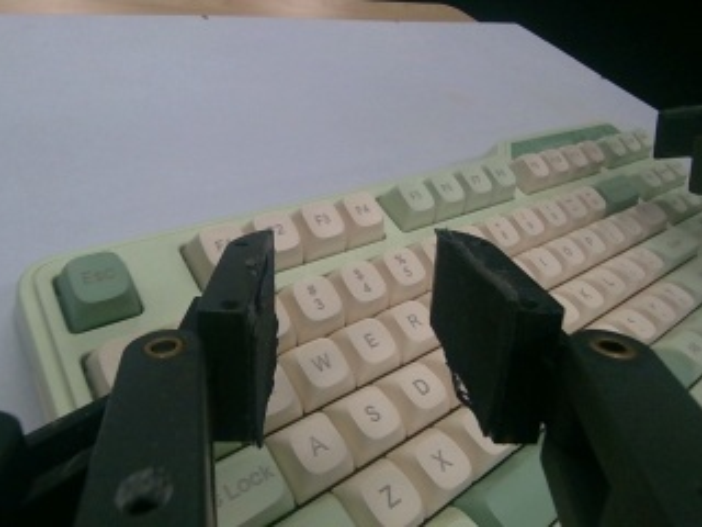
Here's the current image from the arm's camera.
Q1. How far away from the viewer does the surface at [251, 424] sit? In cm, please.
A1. 7.7 centimeters

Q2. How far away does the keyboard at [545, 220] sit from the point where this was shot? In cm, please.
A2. 21.1 centimeters

